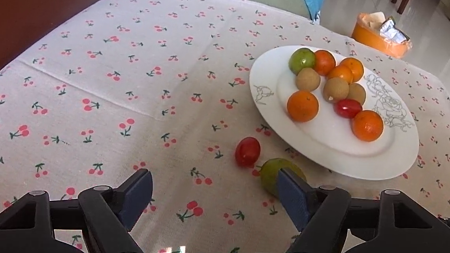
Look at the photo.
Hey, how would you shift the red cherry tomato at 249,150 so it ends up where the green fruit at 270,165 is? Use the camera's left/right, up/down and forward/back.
right by 15 millimetres, then down by 10 millimetres, then back by 13 millimetres
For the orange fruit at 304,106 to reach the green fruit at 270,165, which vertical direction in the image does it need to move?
down
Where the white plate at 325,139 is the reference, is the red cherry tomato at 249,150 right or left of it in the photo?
left
